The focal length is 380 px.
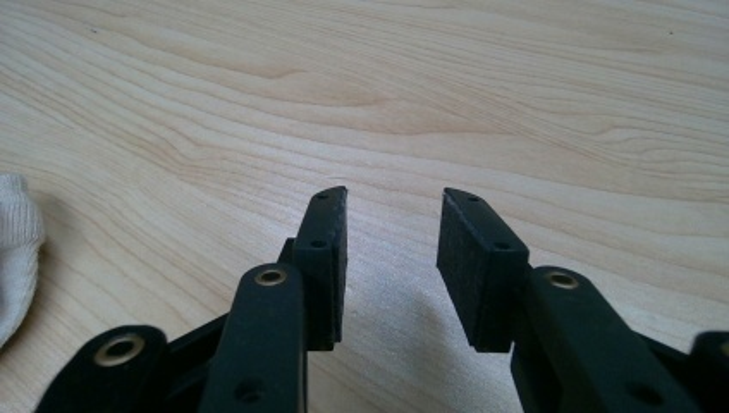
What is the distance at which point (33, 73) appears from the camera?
7.92 inches

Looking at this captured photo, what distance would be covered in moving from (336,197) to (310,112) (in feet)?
0.31

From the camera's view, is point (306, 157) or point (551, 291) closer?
point (551, 291)

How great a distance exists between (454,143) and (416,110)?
0.03m

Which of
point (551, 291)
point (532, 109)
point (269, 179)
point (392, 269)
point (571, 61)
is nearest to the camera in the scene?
point (551, 291)

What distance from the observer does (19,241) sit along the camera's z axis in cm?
12.0

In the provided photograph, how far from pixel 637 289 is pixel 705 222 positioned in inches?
1.72

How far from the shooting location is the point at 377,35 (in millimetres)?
211

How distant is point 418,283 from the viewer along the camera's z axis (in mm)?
124

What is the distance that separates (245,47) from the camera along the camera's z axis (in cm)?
20.8

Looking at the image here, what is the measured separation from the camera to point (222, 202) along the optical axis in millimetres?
146

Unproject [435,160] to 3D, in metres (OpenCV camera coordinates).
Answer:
(0.030, -0.019, 0.155)

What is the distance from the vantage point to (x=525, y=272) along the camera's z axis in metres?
0.07

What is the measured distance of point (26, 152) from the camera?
0.17 meters

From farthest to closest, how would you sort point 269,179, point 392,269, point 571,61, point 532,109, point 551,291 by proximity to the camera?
point 571,61 → point 532,109 → point 269,179 → point 392,269 → point 551,291

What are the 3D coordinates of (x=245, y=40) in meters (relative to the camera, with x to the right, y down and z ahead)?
(-0.068, -0.095, 0.213)

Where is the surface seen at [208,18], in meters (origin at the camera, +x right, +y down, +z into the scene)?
(-0.096, -0.116, 0.229)

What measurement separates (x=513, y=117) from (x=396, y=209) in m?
0.07

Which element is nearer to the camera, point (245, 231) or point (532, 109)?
point (245, 231)

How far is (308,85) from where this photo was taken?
0.613ft

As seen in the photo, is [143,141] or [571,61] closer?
[143,141]

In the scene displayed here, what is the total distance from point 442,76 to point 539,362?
0.16 metres

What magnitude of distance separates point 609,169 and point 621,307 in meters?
0.06
